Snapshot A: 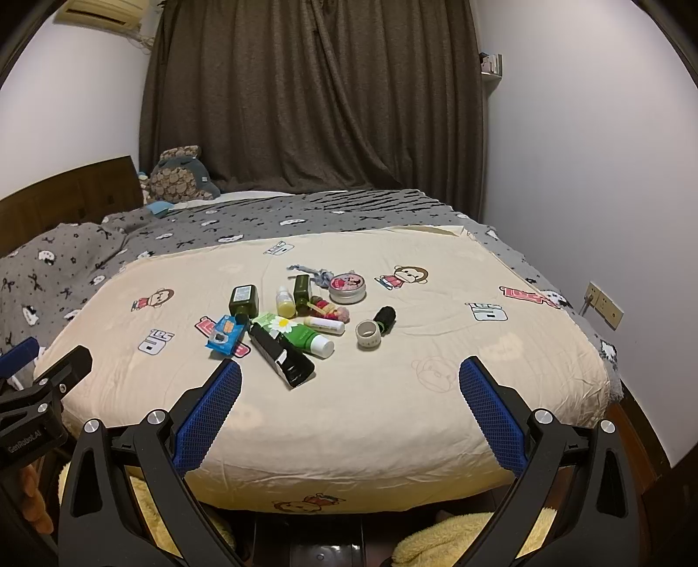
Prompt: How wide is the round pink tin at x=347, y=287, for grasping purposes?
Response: A grasp on the round pink tin at x=347, y=287 requires a jaw opening of about 6.7 cm.

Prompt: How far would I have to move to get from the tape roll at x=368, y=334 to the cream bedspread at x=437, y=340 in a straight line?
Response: As the crow flies, the tape roll at x=368, y=334 to the cream bedspread at x=437, y=340 is 10.4 cm.

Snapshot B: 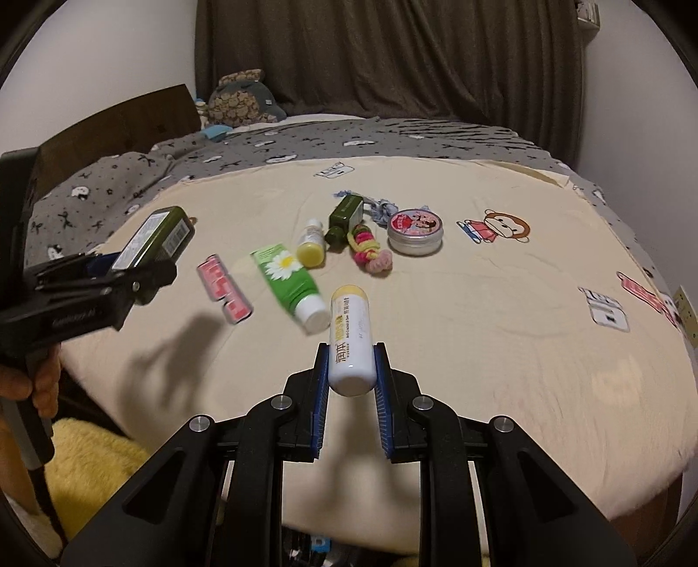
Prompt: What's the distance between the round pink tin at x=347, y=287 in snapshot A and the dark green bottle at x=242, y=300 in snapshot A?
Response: The distance from the round pink tin at x=347, y=287 in snapshot A to the dark green bottle at x=242, y=300 in snapshot A is 18.4 cm.

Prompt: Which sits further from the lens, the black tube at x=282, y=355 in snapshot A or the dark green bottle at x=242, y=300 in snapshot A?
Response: Looking at the dark green bottle at x=242, y=300 in snapshot A and the black tube at x=282, y=355 in snapshot A, the one further back is the dark green bottle.

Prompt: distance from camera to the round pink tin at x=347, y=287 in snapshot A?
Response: The round pink tin at x=347, y=287 in snapshot A has a depth from the camera of 47.8 cm.

